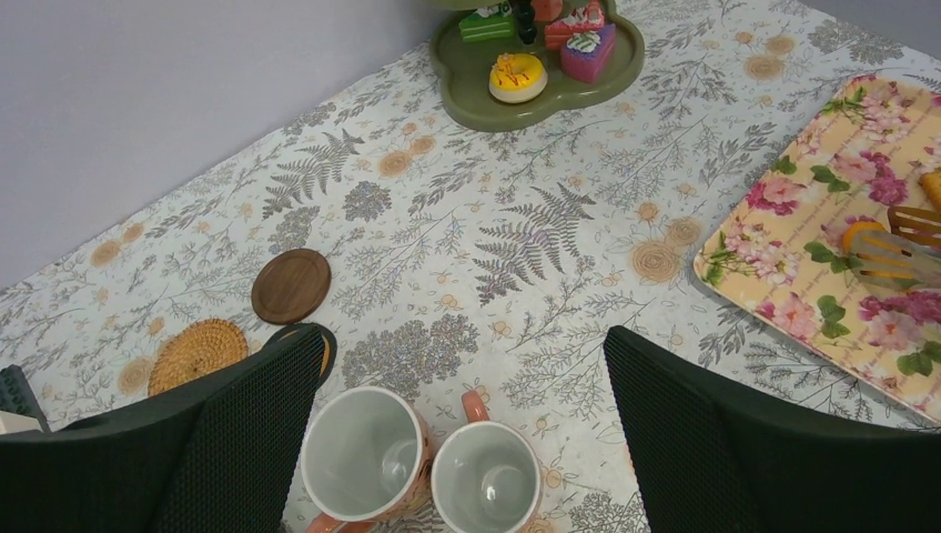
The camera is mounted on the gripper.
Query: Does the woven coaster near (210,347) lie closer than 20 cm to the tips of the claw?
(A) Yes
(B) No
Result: B
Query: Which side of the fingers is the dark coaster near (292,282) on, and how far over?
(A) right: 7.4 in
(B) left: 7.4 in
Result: B
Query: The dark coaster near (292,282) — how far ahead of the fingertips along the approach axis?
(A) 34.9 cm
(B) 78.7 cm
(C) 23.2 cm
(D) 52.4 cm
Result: C
